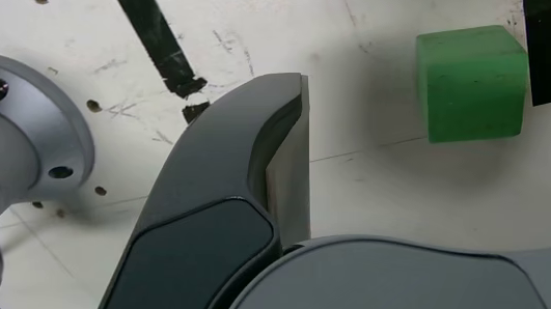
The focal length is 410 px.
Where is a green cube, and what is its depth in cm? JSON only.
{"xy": [473, 68], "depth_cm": 16.6}
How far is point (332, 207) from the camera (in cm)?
26.7
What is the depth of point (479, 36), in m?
0.184
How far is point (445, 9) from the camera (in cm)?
19.3
